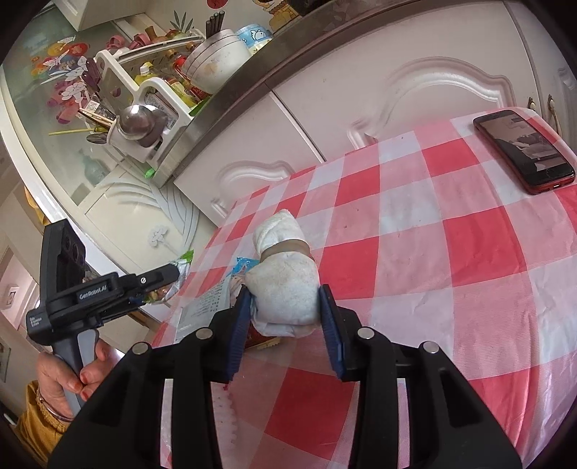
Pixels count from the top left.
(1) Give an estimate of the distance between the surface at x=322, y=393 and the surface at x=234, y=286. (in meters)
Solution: 0.128 m
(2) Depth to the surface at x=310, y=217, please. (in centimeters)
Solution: 26.3 cm
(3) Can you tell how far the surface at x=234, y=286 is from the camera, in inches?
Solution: 8.1 in
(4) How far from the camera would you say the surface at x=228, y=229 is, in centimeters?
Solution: 42.4 cm
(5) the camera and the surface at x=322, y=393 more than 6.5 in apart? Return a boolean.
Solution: False
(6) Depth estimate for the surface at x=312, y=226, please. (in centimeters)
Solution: 24.8 cm
